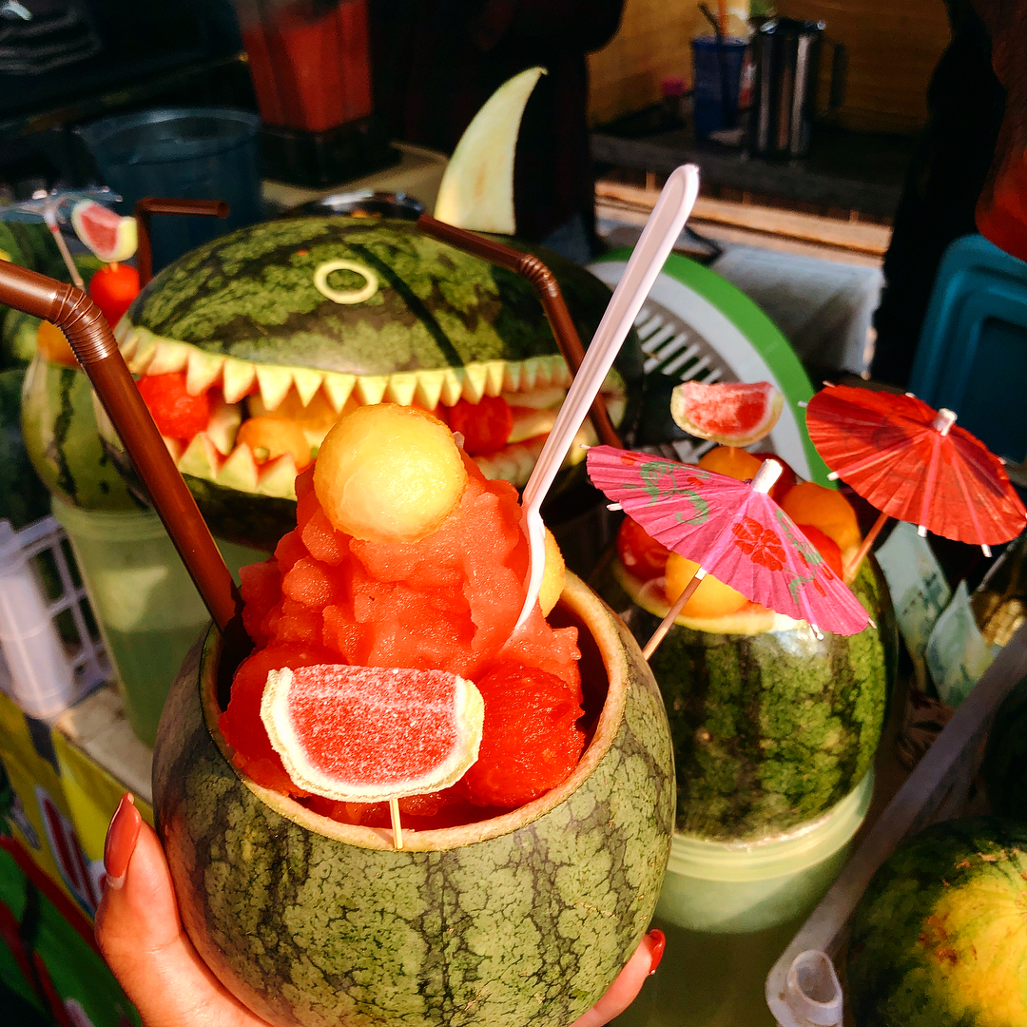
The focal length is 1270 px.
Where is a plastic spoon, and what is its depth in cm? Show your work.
Location: (604, 354)
Opposite edges: (513, 629), (686, 164)
Size in the image = √((686 − 513)² + (629 − 164)²) = 496 px
Actual size ≈ 13.8 cm
Depth = focal length × actual size ÷ size in the image = 1270 × 13.8 ÷ 496 = 35.3 cm
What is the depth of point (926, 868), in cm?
45.1
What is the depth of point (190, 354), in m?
0.507
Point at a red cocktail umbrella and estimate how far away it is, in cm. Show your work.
Location: (727, 536)
Opposite edges: (590, 450), (867, 623)
Size in the image = √((867 − 590)² + (623 − 450)²) = 327 px
Actual size ≈ 10.2 cm
Depth = focal length × actual size ÷ size in the image = 1270 × 10.2 ÷ 327 = 39.6 cm
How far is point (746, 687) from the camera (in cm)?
44.5
